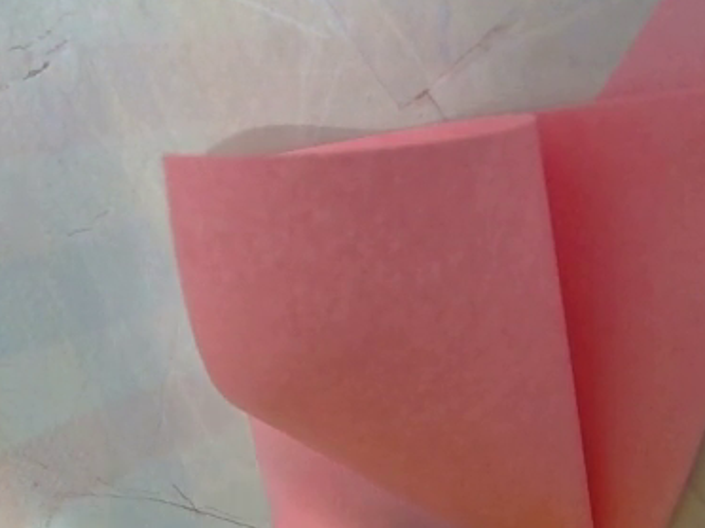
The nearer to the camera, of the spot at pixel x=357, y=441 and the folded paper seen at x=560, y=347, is the folded paper seen at x=560, y=347.
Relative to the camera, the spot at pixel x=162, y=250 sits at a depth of 11.7cm.
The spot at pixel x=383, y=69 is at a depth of 7.8cm.
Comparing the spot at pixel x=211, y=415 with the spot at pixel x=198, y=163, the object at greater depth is the spot at pixel x=211, y=415.
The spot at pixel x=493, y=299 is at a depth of 7.3cm.
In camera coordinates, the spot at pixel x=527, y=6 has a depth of 6.5cm.
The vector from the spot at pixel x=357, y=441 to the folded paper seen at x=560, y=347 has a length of 3.3cm.
